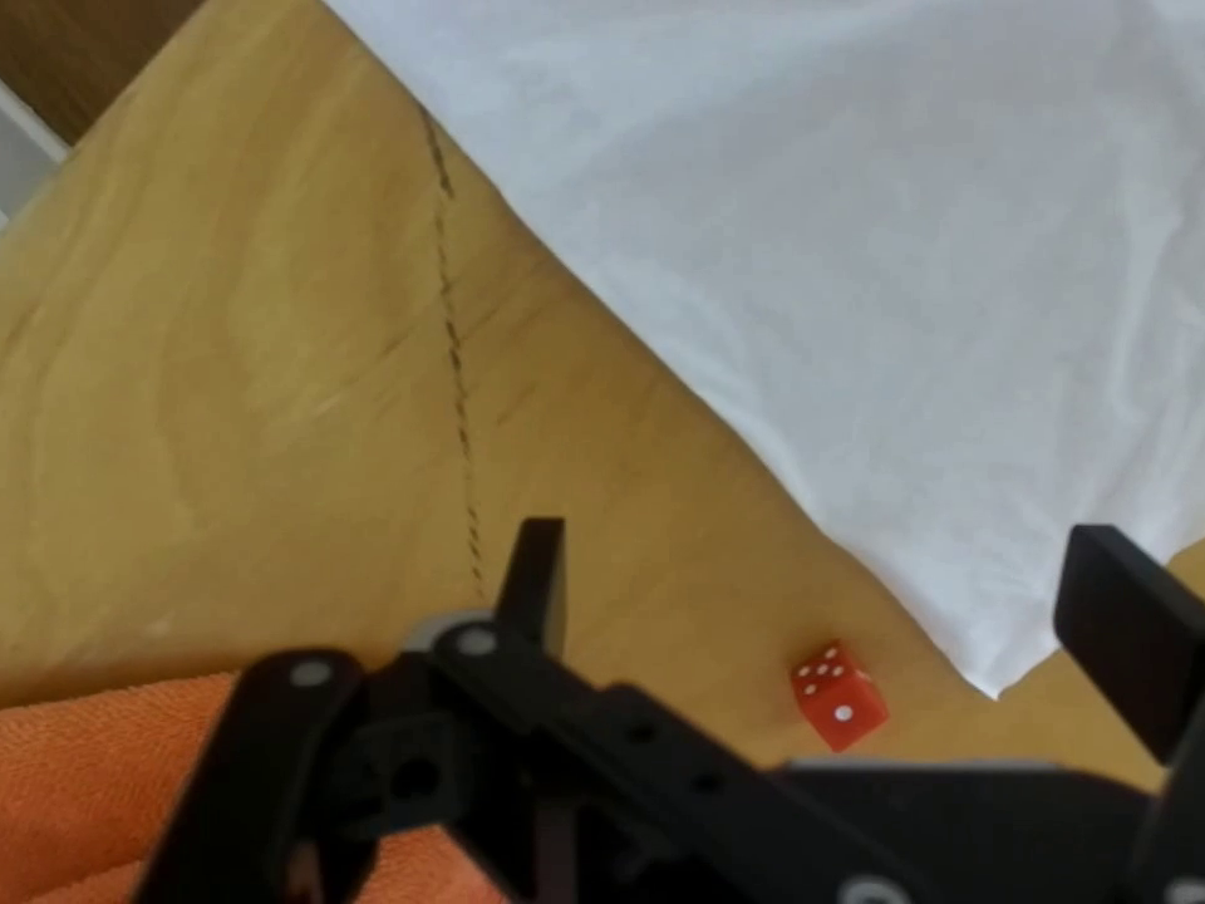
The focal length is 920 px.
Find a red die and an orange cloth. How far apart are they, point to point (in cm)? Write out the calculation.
Red die: at (840, 704), depth ≈ 20.0 cm
Orange cloth: at (4, 805), depth ≈ 20.1 cm
Difference across the image ≈ 18.3 cm
Depth difference = 20.1 − 20.0 = 0.1 cm
Distance = √(difference across the image² + depth difference²) = √(18.3² + 0.1²) = 18.3 cm
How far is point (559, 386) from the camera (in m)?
0.191
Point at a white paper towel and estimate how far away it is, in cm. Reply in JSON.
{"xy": [1008, 240], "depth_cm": 17.8}
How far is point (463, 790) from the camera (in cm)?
11.6
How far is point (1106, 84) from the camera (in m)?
0.168
